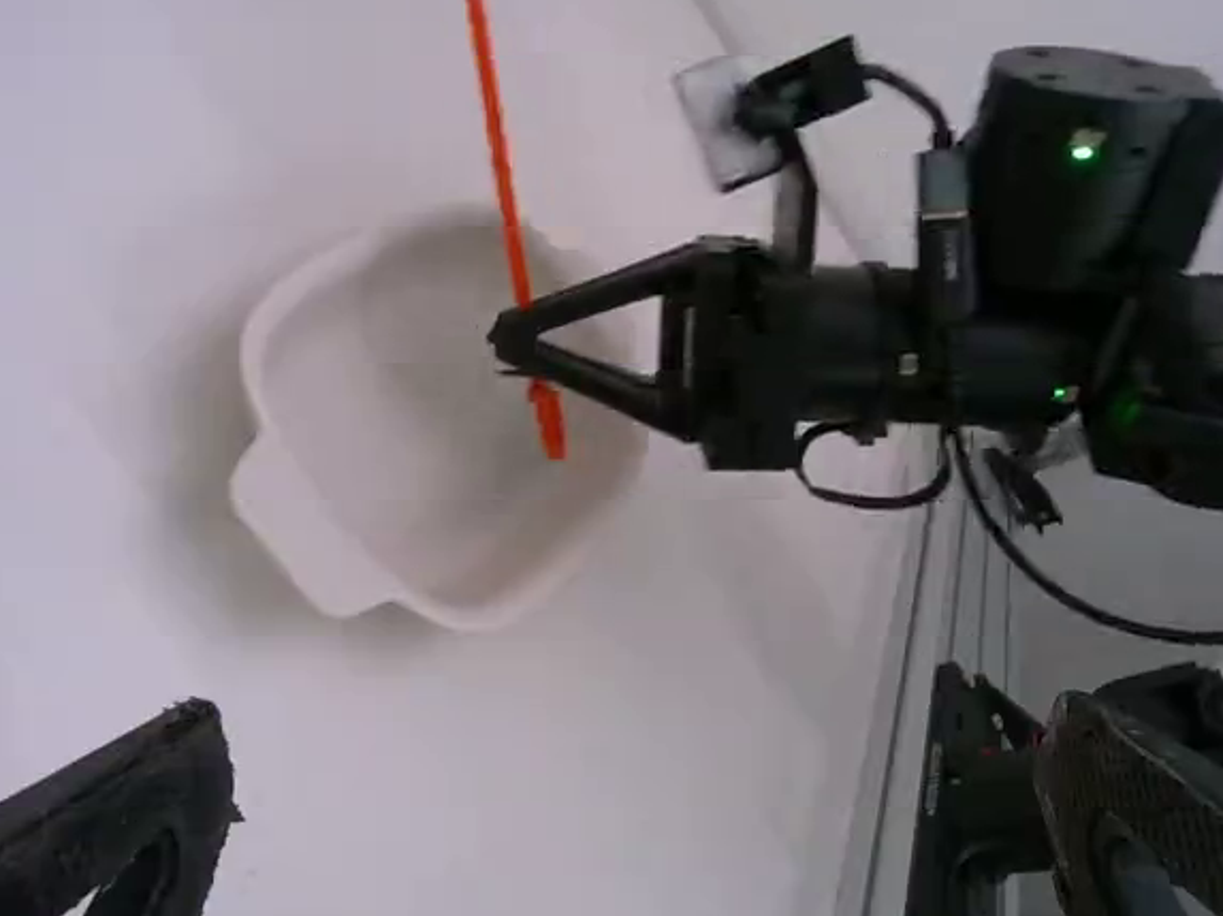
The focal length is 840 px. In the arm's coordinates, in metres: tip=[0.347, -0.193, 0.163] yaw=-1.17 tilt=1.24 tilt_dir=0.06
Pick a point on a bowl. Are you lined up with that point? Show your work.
Bowl: at (327, 537)
Where the gripper would land, going straight down: (93, 912)
Error right in the picture ≈ 0.018 m
Error up in the picture ≈ 0.098 m
Picture right, in the arm's axes = (cos(yaw), sin(yaw)) = (cos(-1.17), sin(-1.17)) = (0.390, -0.921)
Picture up, in the arm's axes = (-sin(yaw), cos(yaw)) = (0.921, 0.390)
Move = error right × picture right + error up × picture up = 0.018 × (0.390, -0.921) + 0.098 × (0.921, 0.390) = (0.097, 0.022) m
Goal = tip + move = (0.347, -0.193) + (0.097, 0.022) = (0.444, -0.171) m
Length of the move = √(0.097² + 0.022²) = 0.099 m
Lined up (within 0.02 m)? 0.099 ≥ 0.02, so no
